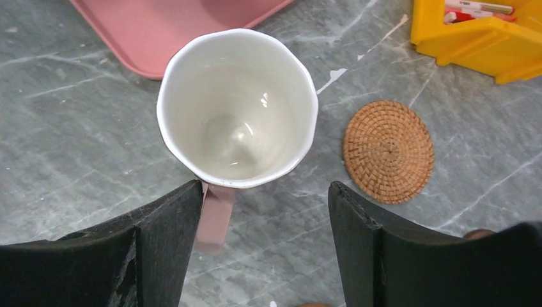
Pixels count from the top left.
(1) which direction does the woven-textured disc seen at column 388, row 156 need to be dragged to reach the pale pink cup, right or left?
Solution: left
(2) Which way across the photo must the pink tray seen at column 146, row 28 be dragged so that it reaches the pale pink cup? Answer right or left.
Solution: right
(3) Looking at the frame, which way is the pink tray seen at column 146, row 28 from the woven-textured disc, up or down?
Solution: up
